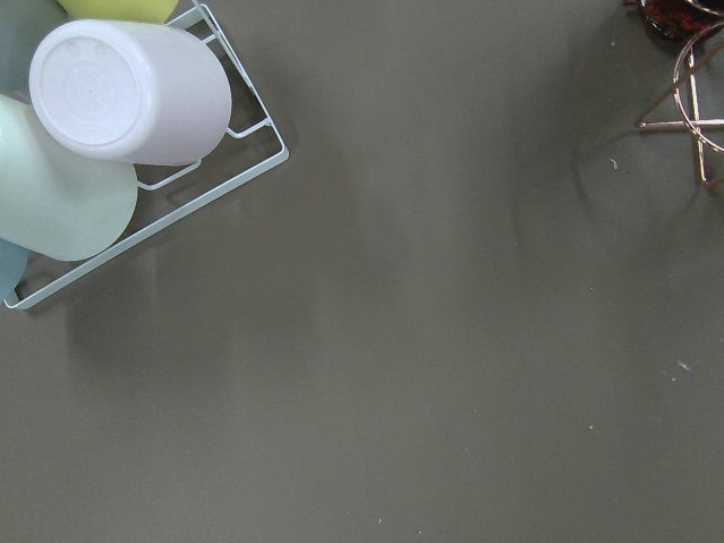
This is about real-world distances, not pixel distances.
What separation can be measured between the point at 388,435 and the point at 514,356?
10.0 cm

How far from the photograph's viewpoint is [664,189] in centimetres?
35.7

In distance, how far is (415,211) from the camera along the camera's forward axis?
1.214 ft

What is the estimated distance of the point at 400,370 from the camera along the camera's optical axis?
0.359 metres

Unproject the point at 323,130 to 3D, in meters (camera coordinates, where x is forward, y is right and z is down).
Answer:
(0.382, -0.028, -0.102)

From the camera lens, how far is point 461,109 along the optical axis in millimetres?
375

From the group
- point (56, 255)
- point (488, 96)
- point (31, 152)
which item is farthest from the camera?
point (488, 96)

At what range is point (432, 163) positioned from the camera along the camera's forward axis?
37.2 centimetres

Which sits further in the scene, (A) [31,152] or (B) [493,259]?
(B) [493,259]

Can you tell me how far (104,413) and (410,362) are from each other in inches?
8.63

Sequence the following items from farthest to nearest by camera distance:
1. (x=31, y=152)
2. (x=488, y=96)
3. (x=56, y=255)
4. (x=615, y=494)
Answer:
(x=488, y=96), (x=615, y=494), (x=56, y=255), (x=31, y=152)

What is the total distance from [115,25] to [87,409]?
26.9 cm

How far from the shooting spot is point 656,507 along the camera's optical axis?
33.5 cm

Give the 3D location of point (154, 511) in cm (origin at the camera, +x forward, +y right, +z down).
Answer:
(36.2, -14.3, 16.6)

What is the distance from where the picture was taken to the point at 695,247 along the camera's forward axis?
1.152ft

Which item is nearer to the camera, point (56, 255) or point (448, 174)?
point (56, 255)

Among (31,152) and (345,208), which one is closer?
(31,152)

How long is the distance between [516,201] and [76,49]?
272 mm

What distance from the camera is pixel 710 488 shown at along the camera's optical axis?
0.333 metres

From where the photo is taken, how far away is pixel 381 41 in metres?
0.385

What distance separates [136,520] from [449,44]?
0.401 meters

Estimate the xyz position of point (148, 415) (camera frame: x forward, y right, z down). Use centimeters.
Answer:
(37.0, -15.0, 10.1)

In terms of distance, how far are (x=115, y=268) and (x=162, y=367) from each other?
0.081 meters
